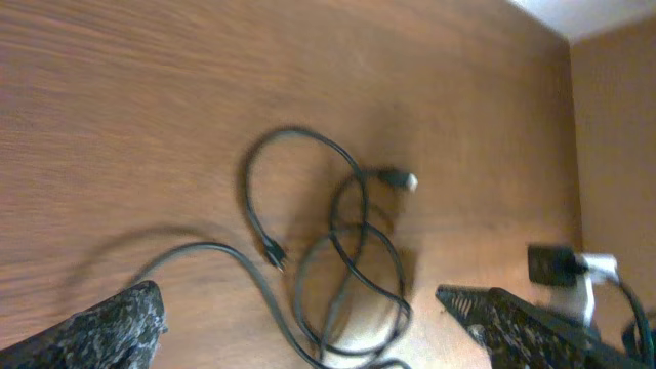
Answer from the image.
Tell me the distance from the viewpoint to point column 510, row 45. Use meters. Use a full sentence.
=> Point column 510, row 45 appears at a camera distance of 0.616 m.
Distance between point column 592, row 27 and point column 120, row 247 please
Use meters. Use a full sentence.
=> A straight line from point column 592, row 27 to point column 120, row 247 would be 0.996 m long.
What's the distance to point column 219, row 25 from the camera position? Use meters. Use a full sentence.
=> The image puts point column 219, row 25 at a depth of 0.286 m.
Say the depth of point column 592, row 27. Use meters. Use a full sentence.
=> The z-distance from the camera to point column 592, row 27 is 0.751 m.
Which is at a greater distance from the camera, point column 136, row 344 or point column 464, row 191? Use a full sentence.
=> In this photo, of point column 136, row 344 and point column 464, row 191, the more distant one is point column 464, row 191.
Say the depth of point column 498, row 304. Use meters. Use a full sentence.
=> Measured from the camera, point column 498, row 304 is 0.089 m away.
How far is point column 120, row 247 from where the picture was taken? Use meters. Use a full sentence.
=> The z-distance from the camera to point column 120, row 247 is 0.234 m.
